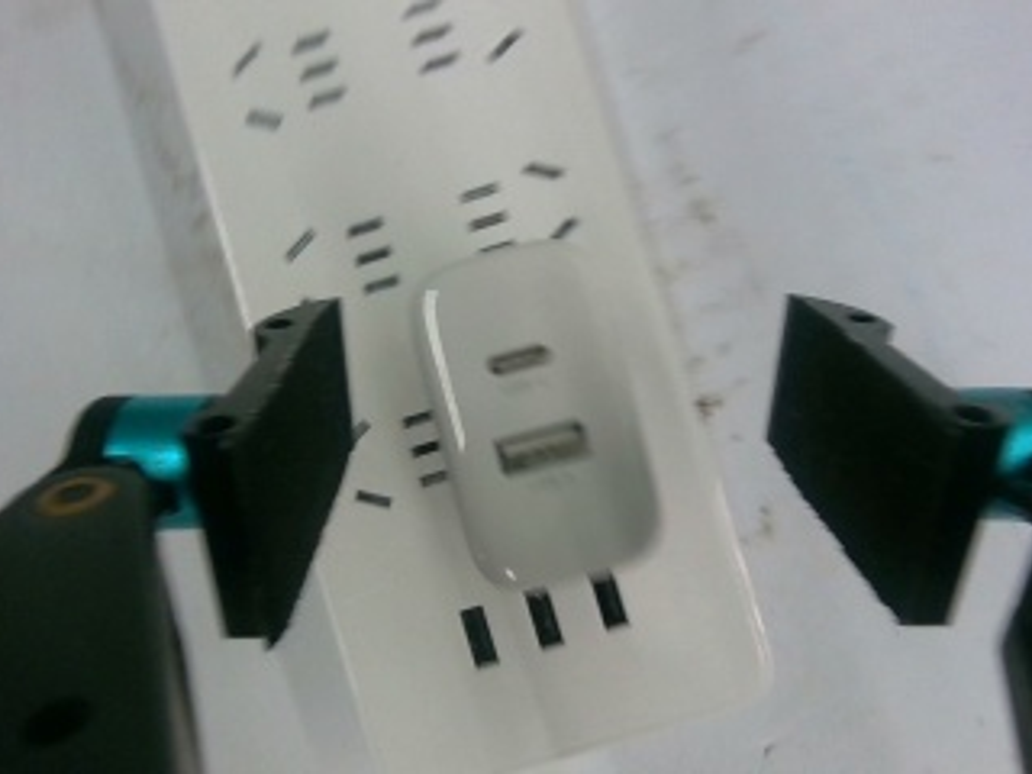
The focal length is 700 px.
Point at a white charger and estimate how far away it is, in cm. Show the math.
Position in the image: (543, 440)
Edges: (500, 250), (572, 574)
Size in the image = √((572 - 500)² + (574 - 250)²) = 332 px
Physical size ≈ 6.8 cm
Distance = focal length × physical size / size in the image = 700 × 6.8 / 332 = 14.3 cm
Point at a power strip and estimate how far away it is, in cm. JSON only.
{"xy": [395, 124], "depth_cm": 14.8}
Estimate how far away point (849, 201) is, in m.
0.17
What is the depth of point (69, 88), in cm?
18.0
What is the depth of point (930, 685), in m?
0.17
